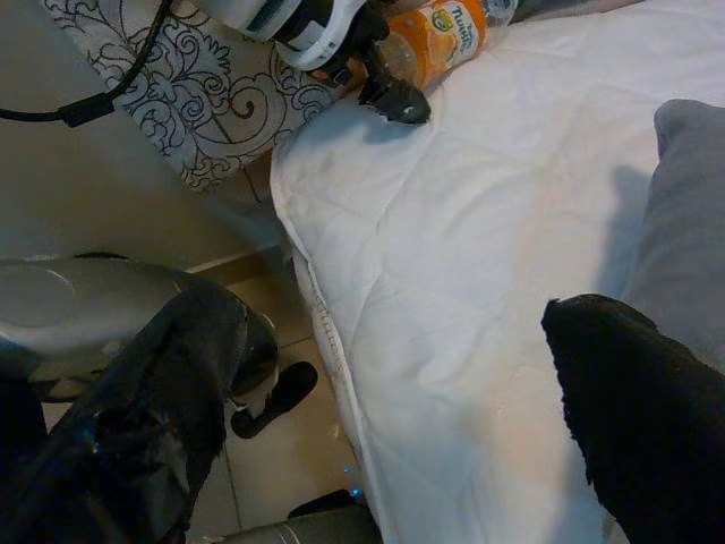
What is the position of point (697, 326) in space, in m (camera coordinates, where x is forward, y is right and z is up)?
(0.177, 0.131, -0.021)

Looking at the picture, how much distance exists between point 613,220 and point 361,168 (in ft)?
0.554

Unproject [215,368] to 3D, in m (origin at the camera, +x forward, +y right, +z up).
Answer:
(0.085, -0.026, -0.018)

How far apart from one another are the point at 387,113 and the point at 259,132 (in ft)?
0.328

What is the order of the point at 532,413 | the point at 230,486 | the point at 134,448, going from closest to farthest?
1. the point at 134,448
2. the point at 532,413
3. the point at 230,486

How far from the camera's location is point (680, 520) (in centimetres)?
6.4

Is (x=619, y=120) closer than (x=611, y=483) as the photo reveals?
No

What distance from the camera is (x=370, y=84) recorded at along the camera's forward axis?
30.1cm

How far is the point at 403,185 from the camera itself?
12.75 inches

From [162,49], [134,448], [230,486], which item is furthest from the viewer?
[230,486]

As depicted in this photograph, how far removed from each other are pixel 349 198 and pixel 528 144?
132mm

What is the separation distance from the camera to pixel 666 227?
218 mm

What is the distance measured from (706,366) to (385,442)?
23.3 cm

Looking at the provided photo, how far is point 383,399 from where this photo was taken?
11.19 inches

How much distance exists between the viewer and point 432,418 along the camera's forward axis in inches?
10.54

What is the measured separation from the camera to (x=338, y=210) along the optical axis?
1.074 ft

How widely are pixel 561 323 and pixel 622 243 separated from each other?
22.6 centimetres

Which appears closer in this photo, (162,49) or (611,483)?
(611,483)

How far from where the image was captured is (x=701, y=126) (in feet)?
0.749

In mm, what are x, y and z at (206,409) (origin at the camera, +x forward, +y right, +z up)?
(78, -25, -23)

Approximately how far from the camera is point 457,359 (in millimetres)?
272

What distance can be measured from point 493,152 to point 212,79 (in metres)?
0.200

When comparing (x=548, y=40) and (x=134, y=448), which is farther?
(x=548, y=40)
